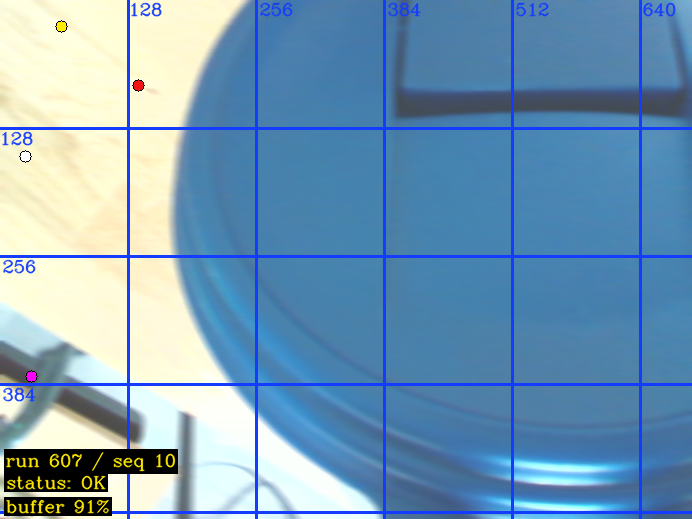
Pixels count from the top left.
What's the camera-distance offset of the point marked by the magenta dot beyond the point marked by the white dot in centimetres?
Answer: 22.4
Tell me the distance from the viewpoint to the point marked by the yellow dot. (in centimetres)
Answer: 34.2
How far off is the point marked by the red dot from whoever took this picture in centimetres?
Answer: 35.9
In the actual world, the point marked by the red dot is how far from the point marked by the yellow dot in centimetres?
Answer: 4.7
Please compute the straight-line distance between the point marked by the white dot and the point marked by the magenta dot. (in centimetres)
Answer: 29.5
